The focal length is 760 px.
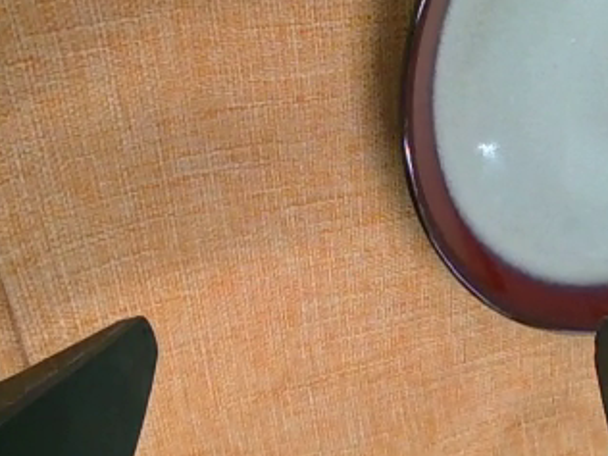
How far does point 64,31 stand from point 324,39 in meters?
0.073

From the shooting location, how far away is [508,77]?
0.798 feet

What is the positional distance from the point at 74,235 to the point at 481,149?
132mm

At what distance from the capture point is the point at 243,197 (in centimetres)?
24.4

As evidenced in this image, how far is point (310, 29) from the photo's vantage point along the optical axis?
228 mm

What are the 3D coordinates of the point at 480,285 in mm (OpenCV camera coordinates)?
(62, 20, 259)

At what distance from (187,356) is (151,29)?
107mm

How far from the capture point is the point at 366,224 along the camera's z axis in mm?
260

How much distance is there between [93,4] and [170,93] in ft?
0.104

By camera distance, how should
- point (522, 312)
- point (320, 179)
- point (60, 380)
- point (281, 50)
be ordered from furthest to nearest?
point (522, 312), point (320, 179), point (281, 50), point (60, 380)

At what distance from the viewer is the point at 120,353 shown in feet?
0.438

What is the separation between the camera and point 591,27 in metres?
0.244

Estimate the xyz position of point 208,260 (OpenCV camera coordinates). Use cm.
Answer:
(-3.0, 1.1, 24.9)

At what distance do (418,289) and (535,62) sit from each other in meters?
0.091

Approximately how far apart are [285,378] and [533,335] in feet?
0.343

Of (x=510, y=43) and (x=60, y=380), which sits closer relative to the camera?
(x=60, y=380)

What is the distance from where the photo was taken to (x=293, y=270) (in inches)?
10.21

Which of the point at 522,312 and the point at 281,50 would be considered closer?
the point at 281,50

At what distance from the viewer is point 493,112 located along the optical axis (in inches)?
9.71

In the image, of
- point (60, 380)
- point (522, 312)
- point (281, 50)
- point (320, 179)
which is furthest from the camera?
point (522, 312)

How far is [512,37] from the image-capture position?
0.238m

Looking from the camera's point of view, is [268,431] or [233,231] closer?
[233,231]

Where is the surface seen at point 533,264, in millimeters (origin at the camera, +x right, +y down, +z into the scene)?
(86, 14, 275)
